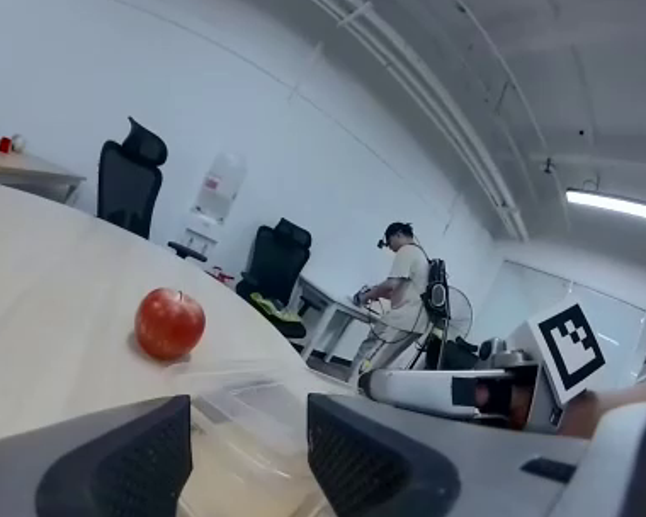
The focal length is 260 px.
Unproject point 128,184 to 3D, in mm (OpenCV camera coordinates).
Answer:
(-922, -383, 1000)

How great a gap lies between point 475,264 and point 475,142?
2.153 metres

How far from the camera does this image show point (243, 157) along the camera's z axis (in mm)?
1804

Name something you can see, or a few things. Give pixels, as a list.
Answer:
- clear plastic container [249, 502]

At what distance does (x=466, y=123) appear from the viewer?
240.1cm

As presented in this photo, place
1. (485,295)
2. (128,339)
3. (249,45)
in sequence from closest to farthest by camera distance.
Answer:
1. (128,339)
2. (249,45)
3. (485,295)

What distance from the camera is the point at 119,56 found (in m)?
1.279

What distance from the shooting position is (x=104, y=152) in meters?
0.768

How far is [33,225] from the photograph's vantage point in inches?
12.30

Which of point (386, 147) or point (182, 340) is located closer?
point (182, 340)

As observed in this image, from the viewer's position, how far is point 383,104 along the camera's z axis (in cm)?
257.0

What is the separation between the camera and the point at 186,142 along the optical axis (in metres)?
1.700

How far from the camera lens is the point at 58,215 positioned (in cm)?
44.5

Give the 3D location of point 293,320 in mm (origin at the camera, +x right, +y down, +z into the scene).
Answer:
(-215, 470, 1910)

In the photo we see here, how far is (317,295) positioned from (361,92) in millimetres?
2027

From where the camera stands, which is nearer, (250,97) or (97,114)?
(97,114)

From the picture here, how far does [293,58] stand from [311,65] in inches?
7.33

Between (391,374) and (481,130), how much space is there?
13.374ft
